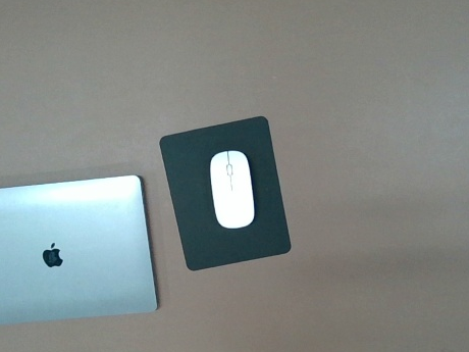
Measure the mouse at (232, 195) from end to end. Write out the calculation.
True span ~ 11.2 cm
Edges: (227, 151), (236, 227)
Span in pixels = sqrt((236 - 227)**2 + (227 - 151)**2) = 77 px
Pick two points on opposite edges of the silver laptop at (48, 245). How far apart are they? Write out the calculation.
True span ~ 20.8 cm
Edges: (43, 185), (56, 318)
Span in pixels = sqrt((56 - 43)**2 + (318 - 185)**2) = 134 px
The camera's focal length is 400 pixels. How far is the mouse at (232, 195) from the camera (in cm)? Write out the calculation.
Depth = focal length * true span / span in pixels = 400 * 11.2 / 77 = 58.2 cm
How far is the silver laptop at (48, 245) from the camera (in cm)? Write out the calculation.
Depth = focal length * true span / span in pixels = 400 * 20.8 / 134 = 62.1 cm
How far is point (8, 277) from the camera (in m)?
0.610
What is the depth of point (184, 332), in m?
0.630
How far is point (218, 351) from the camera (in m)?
0.634
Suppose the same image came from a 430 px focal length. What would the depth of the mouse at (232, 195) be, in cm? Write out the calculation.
Depth = focal length * true span / span in pixels = 430 * 11.2 / 77 = 62.5 cm
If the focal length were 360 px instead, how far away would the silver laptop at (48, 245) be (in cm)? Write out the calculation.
Depth = focal length * true span / span in pixels = 360 * 20.8 / 134 = 55.9 cm
